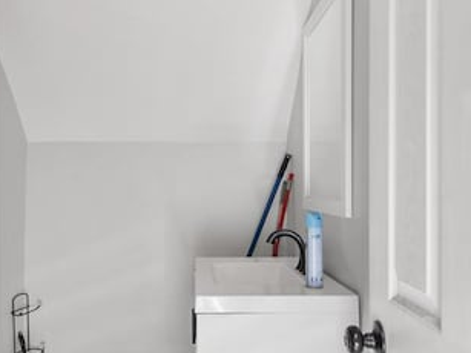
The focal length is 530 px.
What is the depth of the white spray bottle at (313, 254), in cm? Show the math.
Edges: (314, 211), (314, 288)
True size: about 22.8 cm
Size in pixels = 288 - 211 = 77 px
Depth = focal length * true size / size in pixels = 530 * 22.8 / 77 = 156.9 cm
